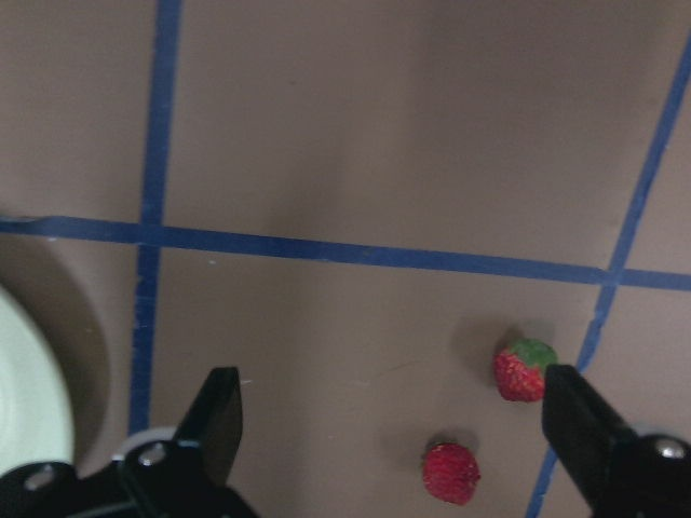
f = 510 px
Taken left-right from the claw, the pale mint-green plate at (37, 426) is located 6.1 inches left.
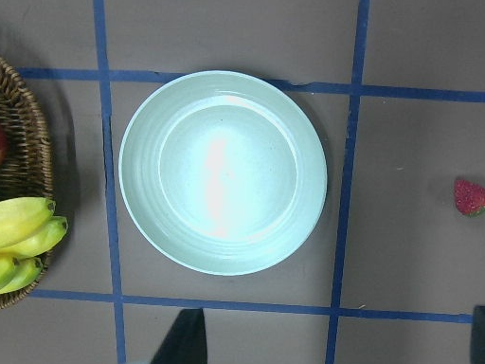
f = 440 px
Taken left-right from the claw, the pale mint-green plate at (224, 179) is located 3.9 inches left.
